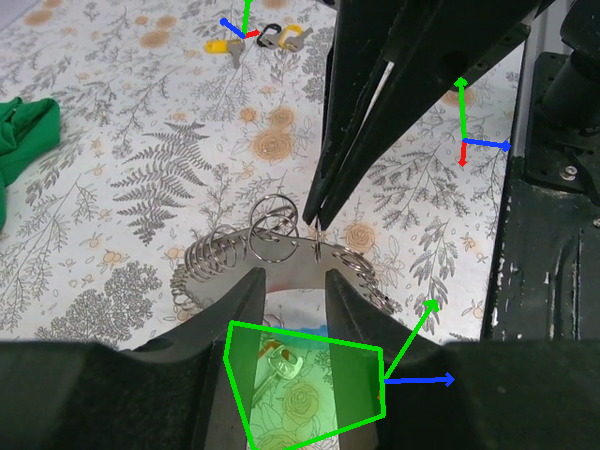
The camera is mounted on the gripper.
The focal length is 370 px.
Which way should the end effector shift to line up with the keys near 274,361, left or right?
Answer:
left
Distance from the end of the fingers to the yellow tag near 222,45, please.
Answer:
43.4 cm
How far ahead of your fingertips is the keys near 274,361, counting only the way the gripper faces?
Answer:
2.0 cm
